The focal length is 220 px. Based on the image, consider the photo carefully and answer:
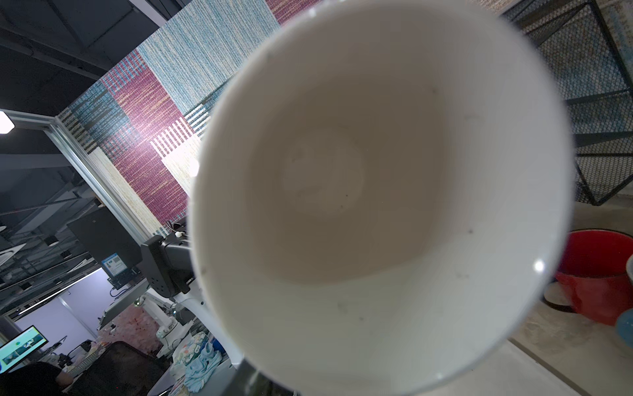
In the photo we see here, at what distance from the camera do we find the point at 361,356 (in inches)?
2.37

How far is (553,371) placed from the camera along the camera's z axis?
11.35 inches

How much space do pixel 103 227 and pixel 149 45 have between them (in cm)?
59.7

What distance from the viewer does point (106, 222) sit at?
79.0cm

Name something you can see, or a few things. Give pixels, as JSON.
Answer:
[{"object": "mug", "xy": [376, 191]}]

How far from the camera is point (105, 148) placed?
702mm

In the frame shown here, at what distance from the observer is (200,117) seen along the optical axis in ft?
2.307

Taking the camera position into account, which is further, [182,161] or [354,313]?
[182,161]

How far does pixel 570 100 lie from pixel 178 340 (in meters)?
1.619

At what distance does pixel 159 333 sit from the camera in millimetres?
1174

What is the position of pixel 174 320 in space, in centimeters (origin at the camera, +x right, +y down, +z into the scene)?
(-77.2, 65.5, 124.1)

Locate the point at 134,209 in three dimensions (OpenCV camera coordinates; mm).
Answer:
(-592, 44, 737)

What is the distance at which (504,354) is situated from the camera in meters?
0.329

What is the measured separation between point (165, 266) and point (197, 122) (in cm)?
46.8

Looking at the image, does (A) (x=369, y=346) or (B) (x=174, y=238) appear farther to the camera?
(B) (x=174, y=238)

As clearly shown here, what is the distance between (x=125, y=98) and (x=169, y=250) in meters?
0.585

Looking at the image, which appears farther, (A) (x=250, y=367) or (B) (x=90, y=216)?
(B) (x=90, y=216)

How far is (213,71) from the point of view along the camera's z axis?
26.91 inches
